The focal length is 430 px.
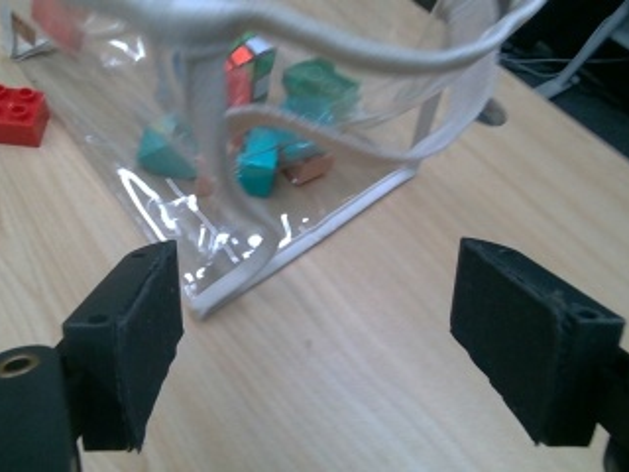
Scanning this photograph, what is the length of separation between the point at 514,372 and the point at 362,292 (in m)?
0.187

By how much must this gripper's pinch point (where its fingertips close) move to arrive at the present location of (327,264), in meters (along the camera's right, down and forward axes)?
(0.008, 0.009, 0.157)

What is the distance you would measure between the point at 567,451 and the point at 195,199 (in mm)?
260

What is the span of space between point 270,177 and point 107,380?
0.213 m

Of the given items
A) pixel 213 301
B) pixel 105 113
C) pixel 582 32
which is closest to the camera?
pixel 213 301

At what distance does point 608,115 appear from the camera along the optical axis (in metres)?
1.757

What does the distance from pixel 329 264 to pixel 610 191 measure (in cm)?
28.6

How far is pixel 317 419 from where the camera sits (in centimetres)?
21.7

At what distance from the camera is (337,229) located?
28.7 cm

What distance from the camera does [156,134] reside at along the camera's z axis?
26.0 cm

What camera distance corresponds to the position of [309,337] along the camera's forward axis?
0.240 meters

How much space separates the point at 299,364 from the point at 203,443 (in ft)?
0.205

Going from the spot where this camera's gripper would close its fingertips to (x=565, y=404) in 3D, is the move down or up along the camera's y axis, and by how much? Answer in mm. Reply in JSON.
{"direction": "down", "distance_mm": 18}

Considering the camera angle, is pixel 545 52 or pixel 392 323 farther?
pixel 545 52

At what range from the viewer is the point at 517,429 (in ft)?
0.808

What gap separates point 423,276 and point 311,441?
12.9 centimetres

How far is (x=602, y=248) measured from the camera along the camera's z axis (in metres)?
0.350

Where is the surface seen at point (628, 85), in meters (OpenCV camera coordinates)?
(1.227, -0.591, 1.776)

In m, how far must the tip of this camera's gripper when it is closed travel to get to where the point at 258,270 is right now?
0.116

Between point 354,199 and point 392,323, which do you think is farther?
point 354,199

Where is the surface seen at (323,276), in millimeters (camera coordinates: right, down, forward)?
(5, 25, 265)

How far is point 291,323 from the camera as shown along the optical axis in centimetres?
24.2

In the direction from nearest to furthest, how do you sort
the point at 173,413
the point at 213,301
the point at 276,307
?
the point at 173,413
the point at 213,301
the point at 276,307

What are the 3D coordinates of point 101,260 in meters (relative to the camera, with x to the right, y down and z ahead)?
(-0.119, 0.014, 0.229)

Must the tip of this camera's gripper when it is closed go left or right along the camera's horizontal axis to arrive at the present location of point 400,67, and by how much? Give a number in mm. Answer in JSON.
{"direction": "right", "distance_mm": 21}

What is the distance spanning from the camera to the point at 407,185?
329mm

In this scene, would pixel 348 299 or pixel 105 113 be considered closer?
pixel 348 299
